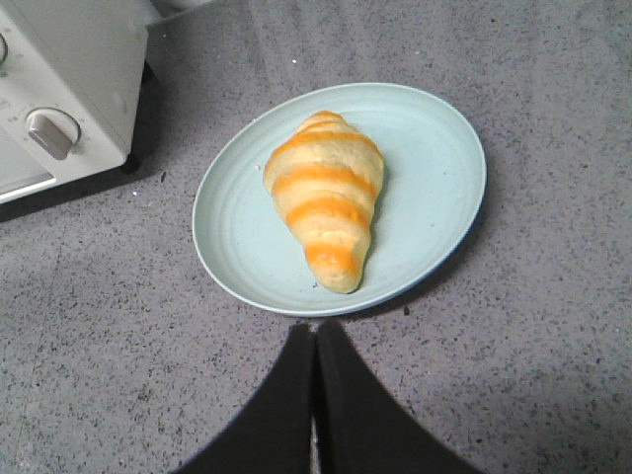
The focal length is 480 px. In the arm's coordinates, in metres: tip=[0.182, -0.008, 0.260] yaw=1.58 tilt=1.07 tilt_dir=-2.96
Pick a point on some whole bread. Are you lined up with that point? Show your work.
Whole bread: pixel (324, 197)
Spot straight below the gripper: below the picture
Offset right in the picture ~ -0.029 m
Offset up in the picture ~ 0.151 m
Picture right, in the arm's axes = (cos(yaw), sin(yaw)) = (cos(1.58), sin(1.58)) = (-0.009, 1.000)
Picture up, in the arm's axes = (-sin(yaw), cos(yaw)) = (-1.000, -0.009)
Move = offset right * picture right + offset up * picture up = -0.029 * (-0.009, 1.000) + 0.151 * (-1.000, -0.009) = (-0.151, -0.030) m
New position = tip + move = (0.182, -0.008) + (-0.151, -0.030) = (0.031, -0.038) m
Distance to move = sqrt((-0.151)**2 + (-0.030)**2) = 0.154 m
Lined up (within 0.02 m)? 0.154 >= 0.02, so no
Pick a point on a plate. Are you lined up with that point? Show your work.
Plate: pixel (434, 149)
Spot straight below the gripper: below the picture
Offset right in the picture ~ 0.043 m
Offset up in the picture ~ 0.207 m
Picture right, in the arm's axes = (cos(yaw), sin(yaw)) = (cos(1.58), sin(1.58)) = (-0.009, 1.000)
Picture up, in the arm's axes = (-sin(yaw), cos(yaw)) = (-1.000, -0.009)
Move = offset right * picture right + offset up * picture up = 0.043 * (-0.009, 1.000) + 0.207 * (-1.000, -0.009) = (-0.207, 0.041) m
New position = tip + move = (0.182, -0.008) + (-0.207, 0.041) = (-0.025, 0.033) m
Distance to move = sqrt((-0.207)**2 + 0.041**2) = 0.211 m
Lined up (within 0.02 m)? 0.211 >= 0.02, so no
